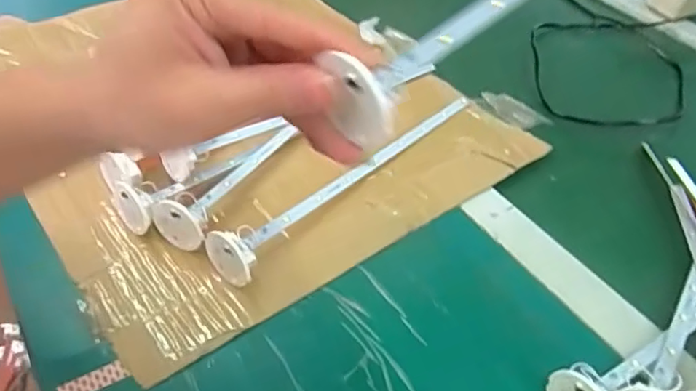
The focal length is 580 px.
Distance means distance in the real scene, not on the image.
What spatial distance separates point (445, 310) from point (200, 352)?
15.5 cm

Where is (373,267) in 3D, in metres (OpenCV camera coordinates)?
(0.017, 0.049, 0.399)

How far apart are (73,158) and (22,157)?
2.1 cm

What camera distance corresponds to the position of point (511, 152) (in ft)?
1.613

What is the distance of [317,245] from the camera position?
410 millimetres

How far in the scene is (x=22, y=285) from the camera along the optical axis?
1.201 feet

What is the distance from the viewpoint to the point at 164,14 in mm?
209

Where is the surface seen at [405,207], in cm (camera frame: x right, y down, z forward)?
(4.3, 0.9, 43.9)

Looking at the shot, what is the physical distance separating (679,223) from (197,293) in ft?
1.203

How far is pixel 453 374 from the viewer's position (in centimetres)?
34.2

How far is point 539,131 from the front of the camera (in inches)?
21.15

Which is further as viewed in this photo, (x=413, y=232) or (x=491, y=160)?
(x=491, y=160)

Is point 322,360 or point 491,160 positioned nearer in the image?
point 322,360

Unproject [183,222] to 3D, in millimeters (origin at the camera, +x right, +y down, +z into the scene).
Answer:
(-108, 18, 381)

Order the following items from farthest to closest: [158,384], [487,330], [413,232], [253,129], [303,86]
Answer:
[253,129] > [413,232] > [487,330] > [158,384] > [303,86]

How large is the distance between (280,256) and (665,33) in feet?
1.968

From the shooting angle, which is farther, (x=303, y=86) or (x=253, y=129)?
(x=253, y=129)

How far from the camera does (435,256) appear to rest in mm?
410

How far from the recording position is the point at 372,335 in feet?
1.187

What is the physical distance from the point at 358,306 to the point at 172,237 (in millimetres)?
136

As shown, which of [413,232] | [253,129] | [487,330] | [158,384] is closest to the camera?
[158,384]

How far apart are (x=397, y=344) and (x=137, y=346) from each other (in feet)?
0.510

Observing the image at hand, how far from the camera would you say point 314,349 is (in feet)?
1.158
